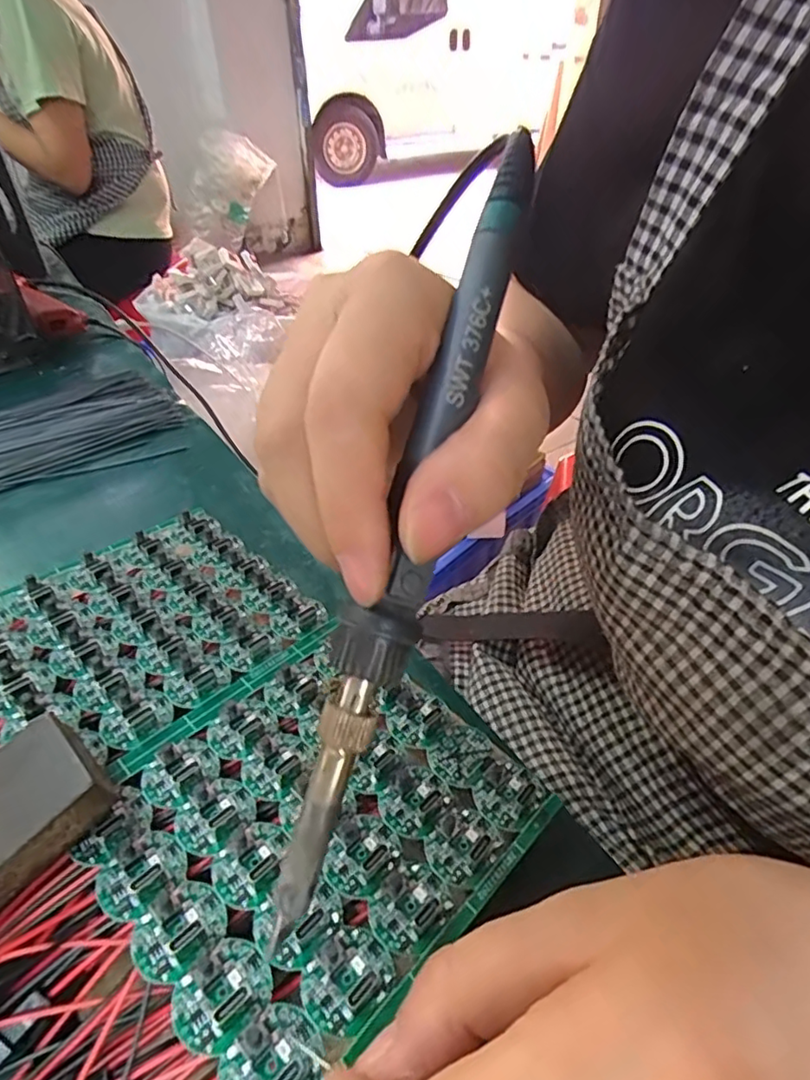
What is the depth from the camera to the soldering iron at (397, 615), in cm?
14.3
